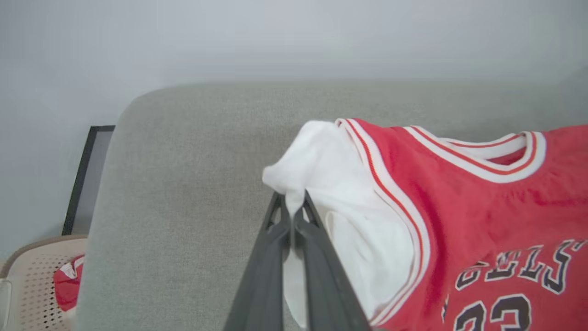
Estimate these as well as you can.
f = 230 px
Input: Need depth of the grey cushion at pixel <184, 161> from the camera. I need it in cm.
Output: It's 30.0 cm away.
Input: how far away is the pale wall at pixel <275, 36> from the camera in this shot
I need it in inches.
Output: Somewhere near 14.9 in.
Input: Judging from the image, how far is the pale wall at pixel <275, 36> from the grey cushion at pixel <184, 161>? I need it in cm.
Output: Estimated: 25.3 cm.
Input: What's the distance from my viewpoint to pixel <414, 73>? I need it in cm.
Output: Depth: 47.2 cm.
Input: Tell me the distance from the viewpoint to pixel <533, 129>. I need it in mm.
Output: I'd say 325 mm.
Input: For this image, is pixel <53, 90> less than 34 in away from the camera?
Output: yes
